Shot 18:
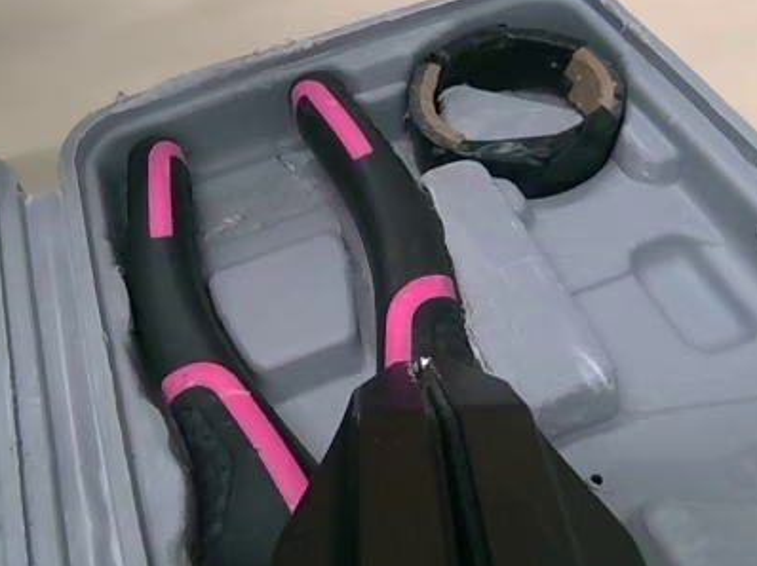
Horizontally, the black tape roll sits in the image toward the right.
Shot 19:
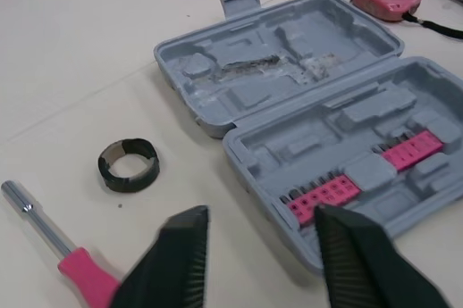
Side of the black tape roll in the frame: left.
